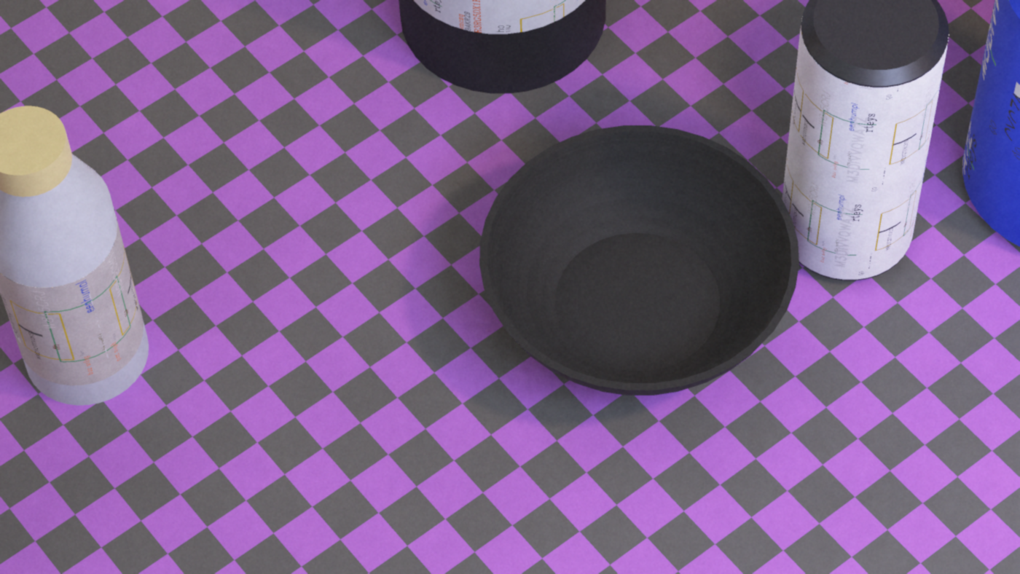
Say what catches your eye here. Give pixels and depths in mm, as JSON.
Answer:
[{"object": "bottle", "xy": [64, 266], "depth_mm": 946}, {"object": "bowl", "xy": [639, 259], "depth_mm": 1050}]

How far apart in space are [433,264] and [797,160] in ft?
0.51

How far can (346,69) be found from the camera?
43.75 inches

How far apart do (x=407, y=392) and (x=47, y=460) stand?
5.53 inches

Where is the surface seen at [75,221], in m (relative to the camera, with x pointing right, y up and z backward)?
(-0.155, 0.023, -0.938)

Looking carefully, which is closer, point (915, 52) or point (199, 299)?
point (915, 52)

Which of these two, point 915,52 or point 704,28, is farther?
point 704,28

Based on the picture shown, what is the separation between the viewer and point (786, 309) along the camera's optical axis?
99.5cm

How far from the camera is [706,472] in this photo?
1.00 m

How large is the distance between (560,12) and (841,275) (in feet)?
0.51

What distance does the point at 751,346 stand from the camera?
98.7 cm

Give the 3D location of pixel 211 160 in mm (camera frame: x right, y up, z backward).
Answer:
(-123, 52, -1087)

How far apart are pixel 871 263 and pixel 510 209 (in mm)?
143

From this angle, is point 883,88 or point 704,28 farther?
point 704,28

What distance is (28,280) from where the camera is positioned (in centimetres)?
95.1

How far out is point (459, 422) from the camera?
101.6 centimetres

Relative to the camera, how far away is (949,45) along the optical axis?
1.11m

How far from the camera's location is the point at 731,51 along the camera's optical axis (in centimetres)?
111.2
